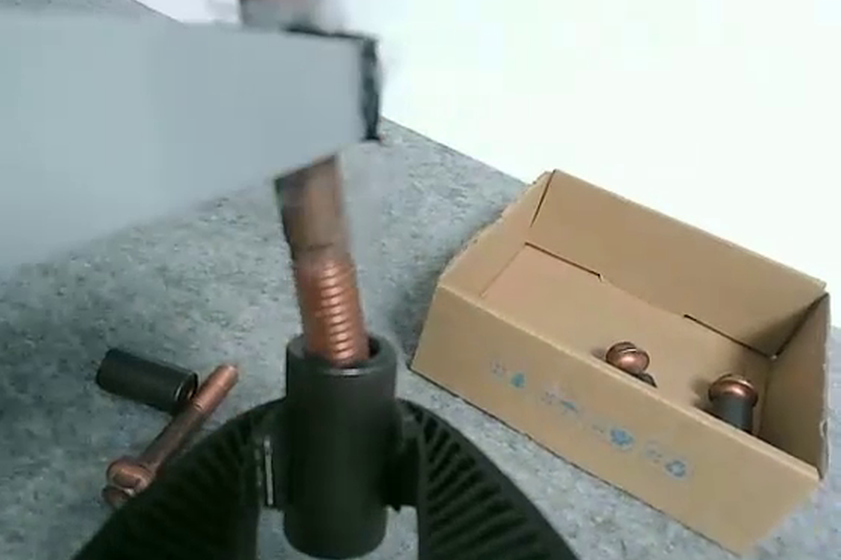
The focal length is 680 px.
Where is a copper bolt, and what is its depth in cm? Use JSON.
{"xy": [128, 474], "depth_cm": 22.3}
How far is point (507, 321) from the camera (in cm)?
26.4
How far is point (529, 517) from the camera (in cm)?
9.4
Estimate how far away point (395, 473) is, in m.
0.120
